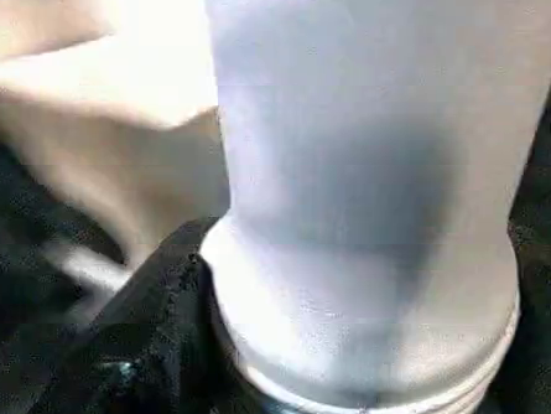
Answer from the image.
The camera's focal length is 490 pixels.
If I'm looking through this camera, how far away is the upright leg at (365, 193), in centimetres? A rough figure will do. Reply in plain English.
In this image, the depth of the upright leg at (365, 193) is roughly 5 centimeters.
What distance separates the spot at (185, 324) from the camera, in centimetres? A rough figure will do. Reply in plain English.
Relative to the camera, the spot at (185, 324) sits at a depth of 7 centimeters.
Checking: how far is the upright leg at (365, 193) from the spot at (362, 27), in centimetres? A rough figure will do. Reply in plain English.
From the upright leg at (365, 193) to the spot at (362, 27) it is 2 centimeters.
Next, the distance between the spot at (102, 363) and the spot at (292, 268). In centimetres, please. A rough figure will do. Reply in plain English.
The actual distance between the spot at (102, 363) and the spot at (292, 268) is close to 3 centimeters.
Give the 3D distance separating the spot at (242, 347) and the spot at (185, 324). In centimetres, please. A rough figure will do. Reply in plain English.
The straight-line distance between the spot at (242, 347) and the spot at (185, 324) is 1 centimeter.
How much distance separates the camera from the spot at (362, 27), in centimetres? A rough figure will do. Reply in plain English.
The spot at (362, 27) lies at roughly 4 centimeters from the camera.
